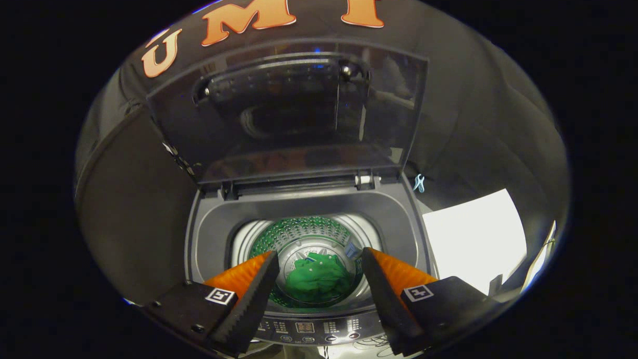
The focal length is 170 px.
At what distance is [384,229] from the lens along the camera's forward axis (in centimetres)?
27.1

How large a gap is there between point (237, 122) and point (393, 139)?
225mm

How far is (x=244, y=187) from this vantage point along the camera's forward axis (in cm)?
27.9

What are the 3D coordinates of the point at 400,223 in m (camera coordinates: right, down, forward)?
(0.129, 0.078, 0.235)

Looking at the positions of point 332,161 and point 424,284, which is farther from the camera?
point 332,161

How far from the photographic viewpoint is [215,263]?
21.5cm

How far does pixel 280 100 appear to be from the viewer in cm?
17.7

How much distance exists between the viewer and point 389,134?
227 mm

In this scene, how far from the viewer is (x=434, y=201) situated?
1.127 m

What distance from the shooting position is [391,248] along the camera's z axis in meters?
0.245

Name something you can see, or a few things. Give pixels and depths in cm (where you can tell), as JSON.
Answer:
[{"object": "control panel", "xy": [316, 329]}, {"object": "small light-blue clip", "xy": [420, 183], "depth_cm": 109.8}, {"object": "top-loading washing machine", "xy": [306, 214]}, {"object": "round drum", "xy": [295, 235]}, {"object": "flat white sheet", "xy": [475, 240]}]

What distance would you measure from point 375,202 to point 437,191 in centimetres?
111.9

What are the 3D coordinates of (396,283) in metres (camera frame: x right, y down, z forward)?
(0.049, 0.075, 0.078)

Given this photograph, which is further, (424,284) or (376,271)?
(376,271)

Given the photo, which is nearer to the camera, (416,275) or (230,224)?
(416,275)

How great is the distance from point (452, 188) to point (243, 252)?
4.219ft

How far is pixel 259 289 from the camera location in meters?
0.081
